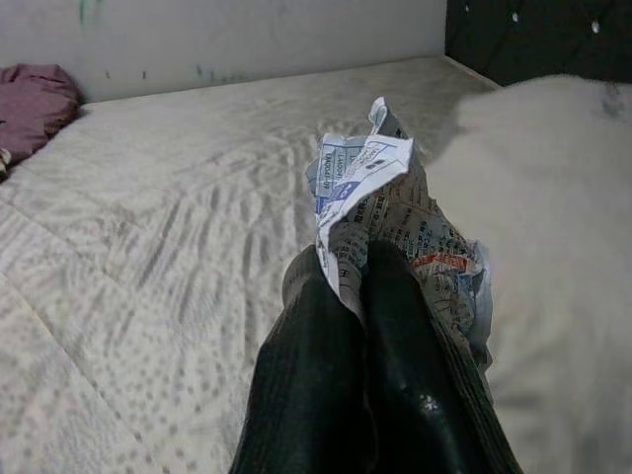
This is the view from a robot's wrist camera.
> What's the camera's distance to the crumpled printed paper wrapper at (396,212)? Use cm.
The crumpled printed paper wrapper at (396,212) sits about 10.8 cm away.
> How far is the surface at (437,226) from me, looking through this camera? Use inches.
Maybe 4.8 in.
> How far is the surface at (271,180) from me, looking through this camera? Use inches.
It's 29.4 in away.
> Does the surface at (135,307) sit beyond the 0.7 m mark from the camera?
no
